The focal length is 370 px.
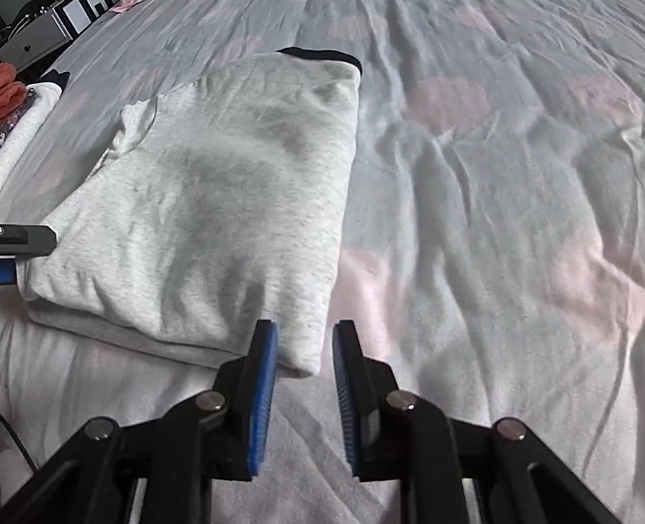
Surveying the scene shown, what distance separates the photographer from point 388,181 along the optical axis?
22.1 cm

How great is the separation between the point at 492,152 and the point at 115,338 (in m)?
0.27

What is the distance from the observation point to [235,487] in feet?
0.50

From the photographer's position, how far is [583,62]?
24.8 centimetres

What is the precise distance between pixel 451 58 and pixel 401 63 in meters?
0.05

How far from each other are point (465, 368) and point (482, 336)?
1.8cm

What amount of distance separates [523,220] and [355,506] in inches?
6.75

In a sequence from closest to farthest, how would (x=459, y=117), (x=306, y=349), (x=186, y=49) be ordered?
(x=306, y=349), (x=459, y=117), (x=186, y=49)

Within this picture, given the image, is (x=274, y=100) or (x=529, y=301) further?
(x=274, y=100)

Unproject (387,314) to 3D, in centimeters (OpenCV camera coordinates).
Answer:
(3.2, 2.6, 17.9)

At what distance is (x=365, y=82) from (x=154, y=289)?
236 millimetres

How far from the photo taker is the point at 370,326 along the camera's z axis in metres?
0.18

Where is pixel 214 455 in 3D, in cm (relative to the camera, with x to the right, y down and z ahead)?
(-2.2, 4.1, 6.6)

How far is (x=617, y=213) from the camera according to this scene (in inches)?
6.66

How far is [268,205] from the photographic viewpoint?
7.20 inches

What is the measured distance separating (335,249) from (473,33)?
298 mm

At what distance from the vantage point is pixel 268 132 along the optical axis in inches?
9.14

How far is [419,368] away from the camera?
163 millimetres

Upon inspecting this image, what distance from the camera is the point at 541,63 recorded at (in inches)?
10.15

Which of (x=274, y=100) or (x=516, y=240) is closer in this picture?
(x=516, y=240)

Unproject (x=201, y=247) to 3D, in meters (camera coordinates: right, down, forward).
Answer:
(-0.064, -0.007, 0.186)

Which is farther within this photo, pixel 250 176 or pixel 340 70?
pixel 340 70

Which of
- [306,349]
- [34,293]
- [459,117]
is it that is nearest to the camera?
[306,349]
